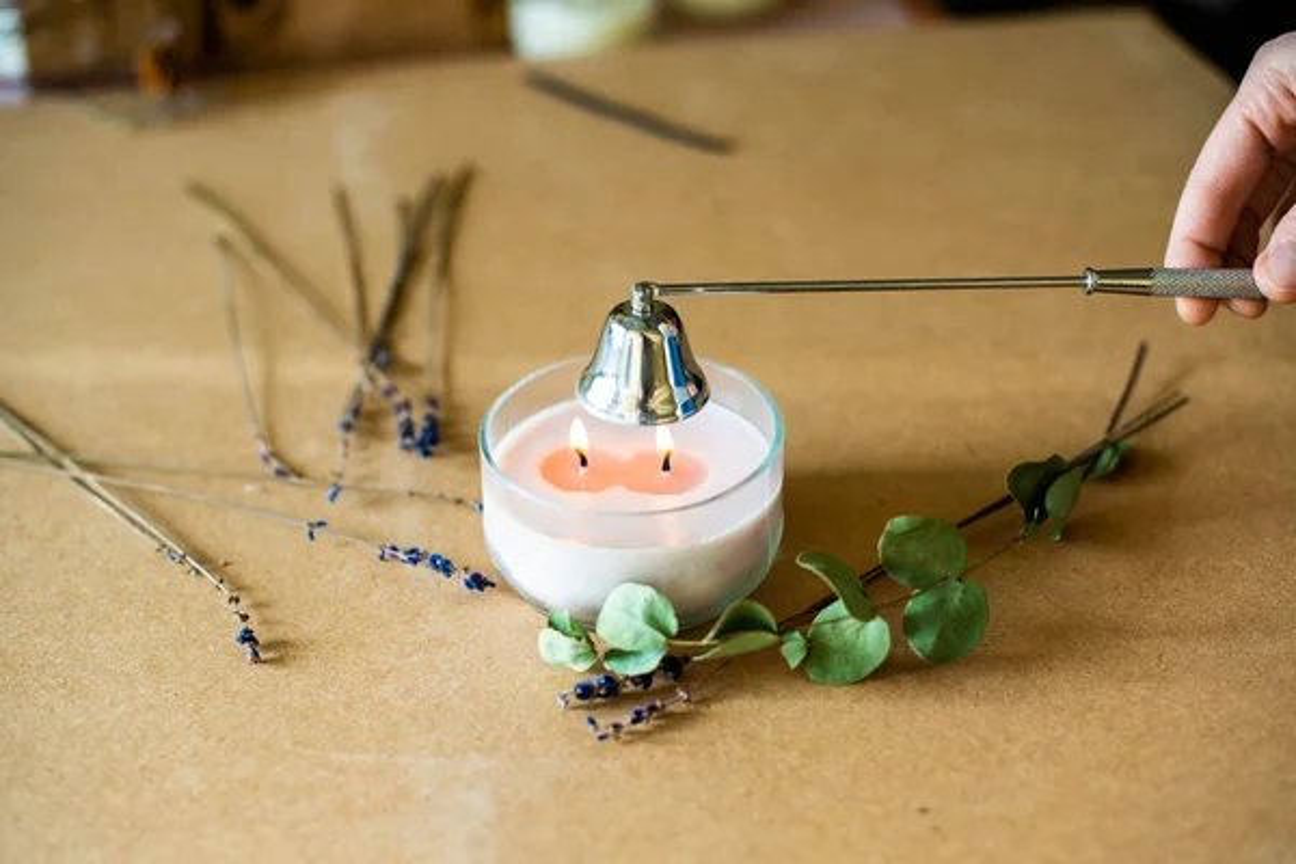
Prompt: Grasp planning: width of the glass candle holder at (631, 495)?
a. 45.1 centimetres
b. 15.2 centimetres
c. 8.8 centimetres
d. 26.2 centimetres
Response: c

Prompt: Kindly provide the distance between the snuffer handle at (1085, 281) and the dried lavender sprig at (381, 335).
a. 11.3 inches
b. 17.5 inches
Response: a

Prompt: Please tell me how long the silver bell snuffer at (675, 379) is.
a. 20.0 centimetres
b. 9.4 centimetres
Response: a

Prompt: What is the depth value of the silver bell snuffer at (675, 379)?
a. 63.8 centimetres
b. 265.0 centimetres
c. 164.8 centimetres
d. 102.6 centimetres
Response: a

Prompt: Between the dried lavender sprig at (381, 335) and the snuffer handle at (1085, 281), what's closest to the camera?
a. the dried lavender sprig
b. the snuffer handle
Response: b

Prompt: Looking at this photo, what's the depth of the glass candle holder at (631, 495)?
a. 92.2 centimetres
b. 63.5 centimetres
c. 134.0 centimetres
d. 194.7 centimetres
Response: b

